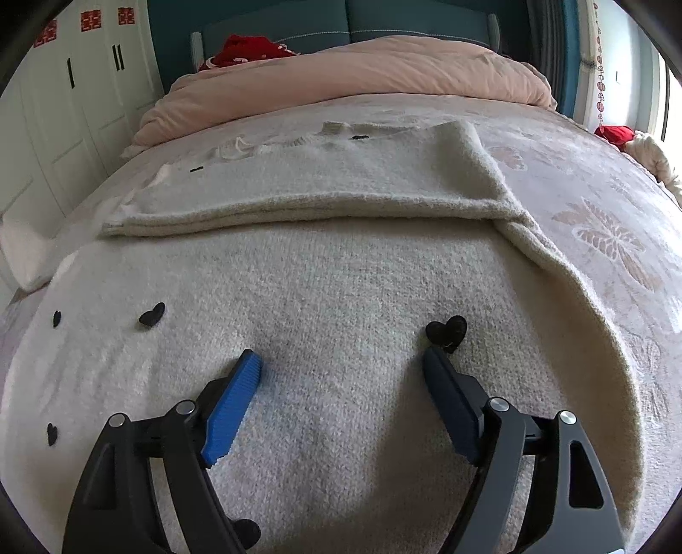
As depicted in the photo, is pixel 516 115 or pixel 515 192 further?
pixel 516 115

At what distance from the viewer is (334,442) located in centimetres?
8.3

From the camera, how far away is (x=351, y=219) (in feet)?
0.553

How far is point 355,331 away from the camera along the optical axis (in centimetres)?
11.4

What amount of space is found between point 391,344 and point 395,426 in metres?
0.035

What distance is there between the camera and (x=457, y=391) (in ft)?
0.245

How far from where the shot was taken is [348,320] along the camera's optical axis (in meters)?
0.118

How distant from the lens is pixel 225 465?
0.077 meters

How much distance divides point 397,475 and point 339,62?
0.892 meters

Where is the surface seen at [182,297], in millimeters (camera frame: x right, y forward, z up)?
(-96, 138, -6)

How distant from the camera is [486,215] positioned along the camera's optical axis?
14.5cm

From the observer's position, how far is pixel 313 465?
0.253 feet

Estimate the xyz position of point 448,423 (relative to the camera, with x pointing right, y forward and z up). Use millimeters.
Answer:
(35, 74, -45)

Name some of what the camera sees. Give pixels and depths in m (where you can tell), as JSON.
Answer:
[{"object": "pink duvet", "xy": [362, 81], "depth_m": 0.606}, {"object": "pale pink patterned cover", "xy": [605, 230]}, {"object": "cream knitted sweater", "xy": [341, 298], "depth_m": 0.126}]

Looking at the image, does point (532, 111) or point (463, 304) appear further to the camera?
point (532, 111)

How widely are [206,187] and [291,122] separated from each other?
0.300m

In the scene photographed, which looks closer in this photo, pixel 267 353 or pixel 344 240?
pixel 267 353

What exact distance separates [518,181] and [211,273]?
0.298 metres
